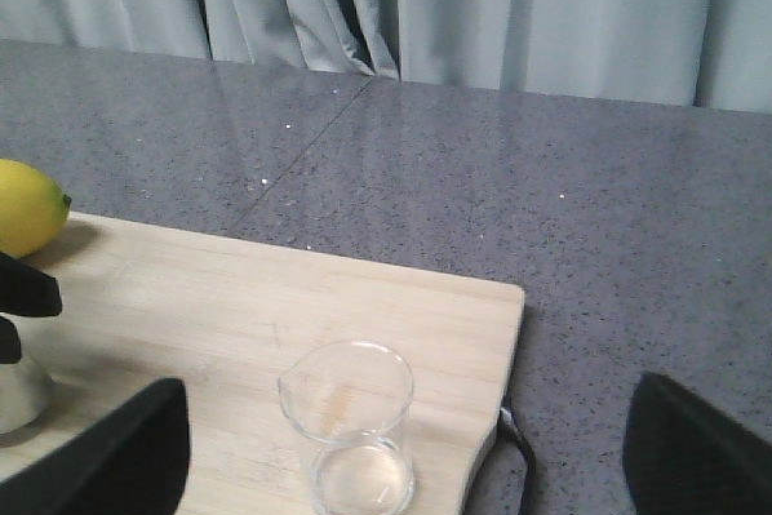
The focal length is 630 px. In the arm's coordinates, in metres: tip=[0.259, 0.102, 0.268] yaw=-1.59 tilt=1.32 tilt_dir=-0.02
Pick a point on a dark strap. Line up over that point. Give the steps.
Dark strap: at (526, 479)
Spot straight below the gripper: below the image
Gap right in the image: about 0.045 m
Gap up in the image: about 0.086 m
Image right, in the arm's axes = (cos(yaw), sin(yaw)) = (cos(-1.59), sin(-1.59)) = (-0.019, -1.000)
Image up, in the arm's axes = (-sin(yaw), cos(yaw)) = (1.000, -0.019)
Move = gap right * image right + gap up * image up = 0.045 * (-0.019, -1.000) + 0.086 * (1.000, -0.019) = (0.085, -0.047) m
Target = tip + move = (0.259, 0.102) + (0.085, -0.047) = (0.344, 0.055) m
Distance to move = sqrt(0.085^2 + (-0.047)^2) = 0.097 m
Lined up to begin with (within 0.02 m)? 0.097 >= 0.02, so no
